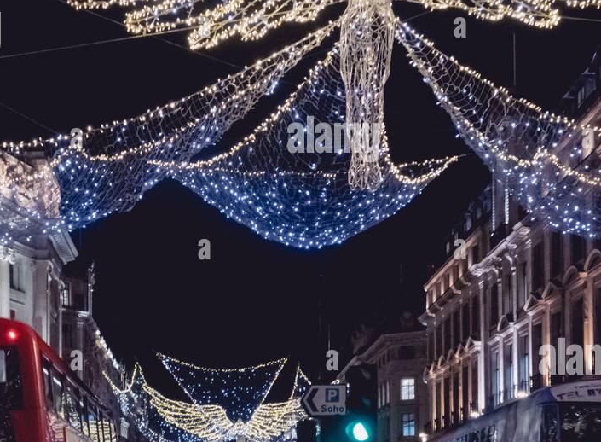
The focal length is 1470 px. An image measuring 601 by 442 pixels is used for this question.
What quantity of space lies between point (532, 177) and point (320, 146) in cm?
1361

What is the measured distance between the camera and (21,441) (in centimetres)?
1990

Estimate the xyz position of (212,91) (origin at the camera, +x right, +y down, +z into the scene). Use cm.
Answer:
(-126, -185, 2104)

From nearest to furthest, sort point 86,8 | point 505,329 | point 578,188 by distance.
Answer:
point 86,8 → point 578,188 → point 505,329

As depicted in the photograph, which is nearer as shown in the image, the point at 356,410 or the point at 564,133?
the point at 356,410

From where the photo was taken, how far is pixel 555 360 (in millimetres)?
60218

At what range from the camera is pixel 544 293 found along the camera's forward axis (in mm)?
63613

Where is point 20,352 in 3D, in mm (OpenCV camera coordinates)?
(-3804, 1785, 20102)

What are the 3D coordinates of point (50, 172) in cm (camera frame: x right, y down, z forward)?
(-439, -85, 2593)

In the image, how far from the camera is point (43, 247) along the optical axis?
78646 millimetres

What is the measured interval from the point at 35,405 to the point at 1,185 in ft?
142

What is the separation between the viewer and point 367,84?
1983 cm

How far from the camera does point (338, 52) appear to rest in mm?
20622

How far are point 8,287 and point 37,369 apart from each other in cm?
5268

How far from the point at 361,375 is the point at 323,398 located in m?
0.91

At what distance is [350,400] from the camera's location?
2163cm

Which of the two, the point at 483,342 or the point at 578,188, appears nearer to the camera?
the point at 578,188

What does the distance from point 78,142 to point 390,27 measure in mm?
7004

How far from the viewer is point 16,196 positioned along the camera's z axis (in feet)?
208

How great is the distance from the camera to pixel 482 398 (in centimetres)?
7729

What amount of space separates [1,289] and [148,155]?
48.4m

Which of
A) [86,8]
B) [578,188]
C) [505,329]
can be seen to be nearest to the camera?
[86,8]

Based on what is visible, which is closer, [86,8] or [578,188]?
[86,8]
